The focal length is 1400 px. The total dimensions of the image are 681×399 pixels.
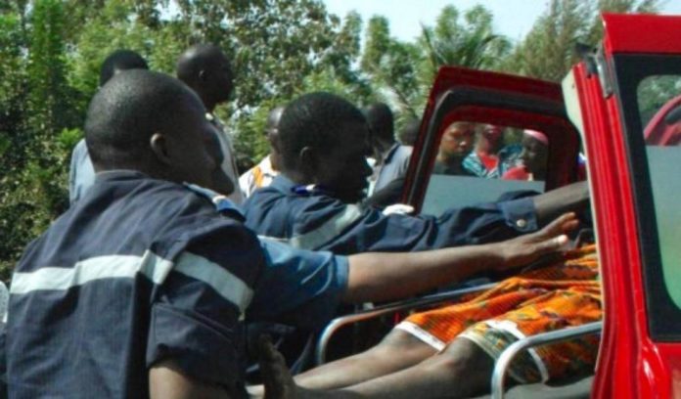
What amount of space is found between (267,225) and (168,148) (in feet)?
4.90

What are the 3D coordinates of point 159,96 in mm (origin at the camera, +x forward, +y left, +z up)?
(2707, 349, 199)

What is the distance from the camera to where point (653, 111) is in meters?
2.96

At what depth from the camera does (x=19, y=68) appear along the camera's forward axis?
1122 cm

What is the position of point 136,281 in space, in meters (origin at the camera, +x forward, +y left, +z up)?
(2.46, 0.36, -0.14)

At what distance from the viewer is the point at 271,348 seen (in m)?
2.72

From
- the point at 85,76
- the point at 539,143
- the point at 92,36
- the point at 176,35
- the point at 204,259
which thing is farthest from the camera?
the point at 176,35

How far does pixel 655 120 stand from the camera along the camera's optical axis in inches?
117

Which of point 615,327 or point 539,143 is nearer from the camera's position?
point 615,327

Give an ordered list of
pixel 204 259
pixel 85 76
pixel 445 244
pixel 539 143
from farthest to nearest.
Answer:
pixel 85 76 → pixel 539 143 → pixel 445 244 → pixel 204 259

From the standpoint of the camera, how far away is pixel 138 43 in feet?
71.9

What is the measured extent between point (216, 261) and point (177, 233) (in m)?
0.09

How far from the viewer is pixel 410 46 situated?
2616 centimetres

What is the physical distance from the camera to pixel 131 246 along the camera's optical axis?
2494 millimetres

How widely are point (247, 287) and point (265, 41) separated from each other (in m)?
24.3

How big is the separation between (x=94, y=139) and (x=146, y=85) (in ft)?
0.48

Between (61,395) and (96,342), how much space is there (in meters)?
0.14

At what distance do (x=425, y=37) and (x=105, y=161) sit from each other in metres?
21.7

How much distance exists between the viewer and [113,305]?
2.47m

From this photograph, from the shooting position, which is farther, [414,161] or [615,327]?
[414,161]

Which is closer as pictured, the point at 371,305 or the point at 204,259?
the point at 204,259

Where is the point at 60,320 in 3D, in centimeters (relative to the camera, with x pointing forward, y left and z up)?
(256, 51, -22)

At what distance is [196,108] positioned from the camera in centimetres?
277
